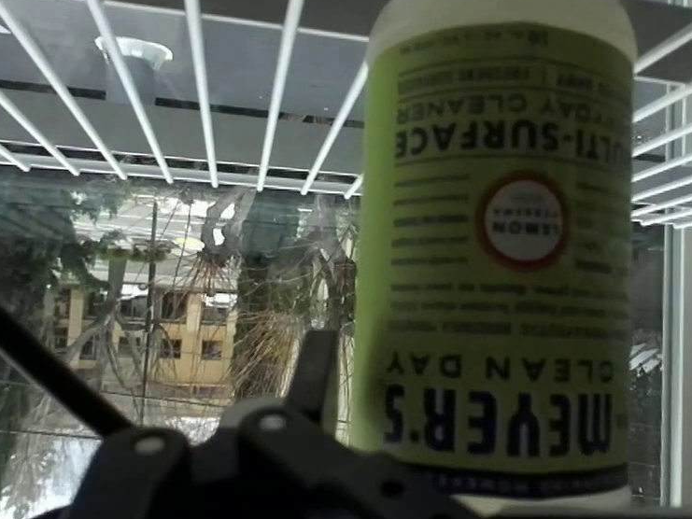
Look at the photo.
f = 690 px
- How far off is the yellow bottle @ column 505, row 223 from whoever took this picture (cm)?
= 14.2
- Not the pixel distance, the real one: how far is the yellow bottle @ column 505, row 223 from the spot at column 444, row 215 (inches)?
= 0.5
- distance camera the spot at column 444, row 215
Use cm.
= 14.6
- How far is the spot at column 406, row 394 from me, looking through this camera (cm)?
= 14.5
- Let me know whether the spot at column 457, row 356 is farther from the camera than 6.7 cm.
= yes
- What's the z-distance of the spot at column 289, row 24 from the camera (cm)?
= 18.7
